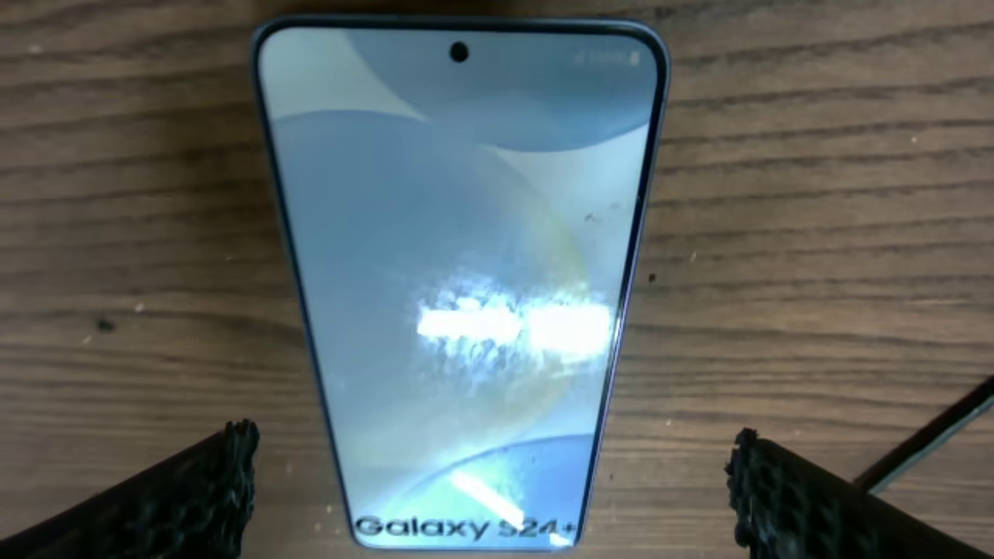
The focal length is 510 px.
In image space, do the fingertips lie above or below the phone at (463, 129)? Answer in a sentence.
The fingertips appear below the phone at (463, 129) in the photo.
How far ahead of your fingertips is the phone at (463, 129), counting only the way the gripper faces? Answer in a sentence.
In the gripper's forward direction, the gap from the tips to the phone measures 23 mm.
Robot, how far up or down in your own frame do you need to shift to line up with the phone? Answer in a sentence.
In the gripper frame, the vertical correction needed to align with the phone is 57 mm up.
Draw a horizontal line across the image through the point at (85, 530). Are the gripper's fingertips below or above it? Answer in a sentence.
The gripper's fingertips appear above the point at (85, 530) in the image.
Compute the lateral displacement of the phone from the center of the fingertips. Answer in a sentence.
The left/right gap between the gripper fingers and the phone measures 5 mm to the left.
